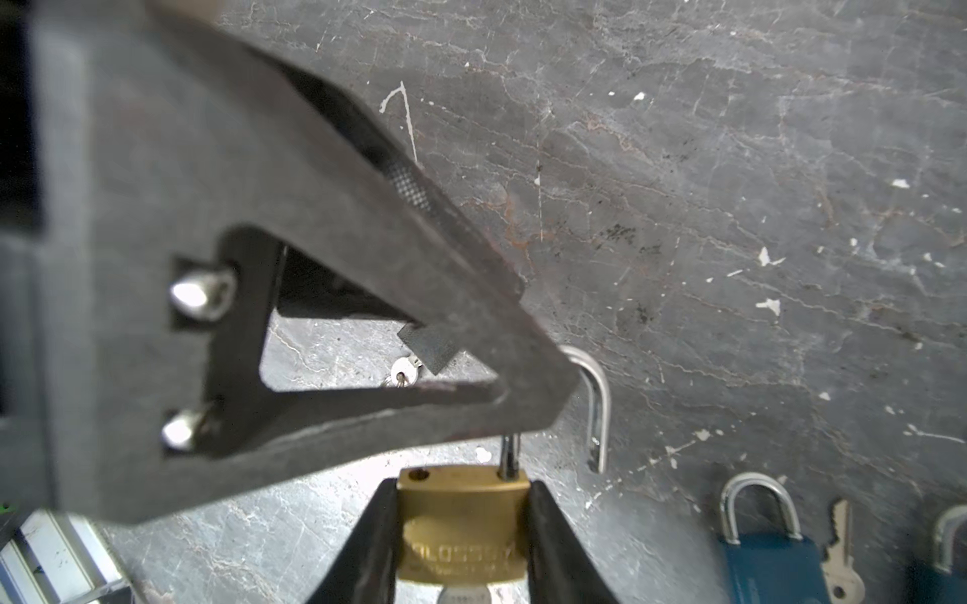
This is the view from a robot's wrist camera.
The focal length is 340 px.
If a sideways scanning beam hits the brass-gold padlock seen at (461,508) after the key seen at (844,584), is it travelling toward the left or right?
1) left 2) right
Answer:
1) left
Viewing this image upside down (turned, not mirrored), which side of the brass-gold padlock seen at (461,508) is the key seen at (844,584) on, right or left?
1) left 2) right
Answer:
1) left
